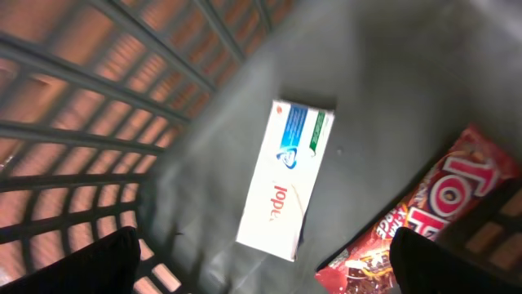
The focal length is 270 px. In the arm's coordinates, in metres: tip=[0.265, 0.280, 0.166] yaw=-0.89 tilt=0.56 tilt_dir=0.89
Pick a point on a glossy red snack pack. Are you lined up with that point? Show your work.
Glossy red snack pack: at (475, 166)
Spot straight below the gripper: (282, 200)
Gap right in the image ≈ 0.152 m
Gap up in the image ≈ 0.030 m
Image right, in the arm's axes = (cos(yaw), sin(yaw)) = (cos(-0.89), sin(-0.89)) = (0.629, -0.777)
Image up, in the arm's axes = (-sin(yaw), cos(yaw)) = (0.777, 0.629)
Move = gap right × image right + gap up × image up = 0.152 × (0.629, -0.777) + 0.030 × (0.777, 0.629) = (0.119, -0.099) m
Target = tip + move = (0.265, 0.280) + (0.119, -0.099) = (0.384, 0.181) m
Length of the move = √(0.119² + (-0.099)²) = 0.155 m
Lined up (within 0.02 m)? 0.155 ≥ 0.02, so no
